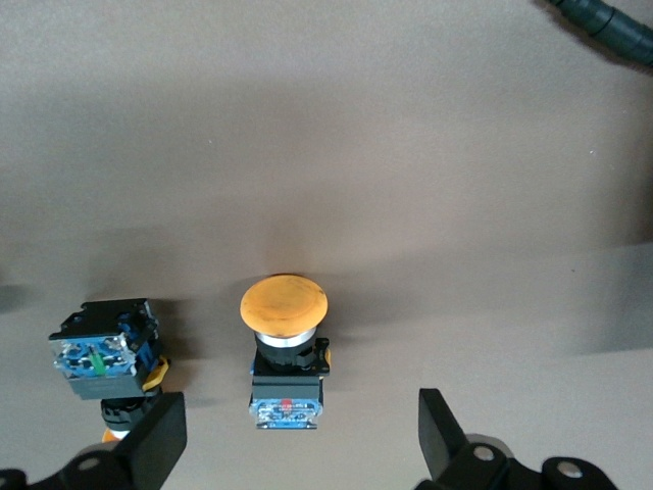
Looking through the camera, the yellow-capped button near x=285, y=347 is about 17.6 cm away.
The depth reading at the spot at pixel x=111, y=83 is 15.1 cm.
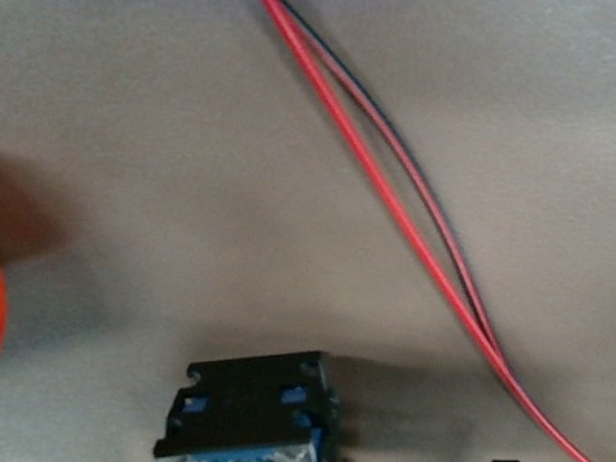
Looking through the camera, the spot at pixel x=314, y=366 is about 14.0 cm away.
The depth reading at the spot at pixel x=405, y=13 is 10.5 cm.
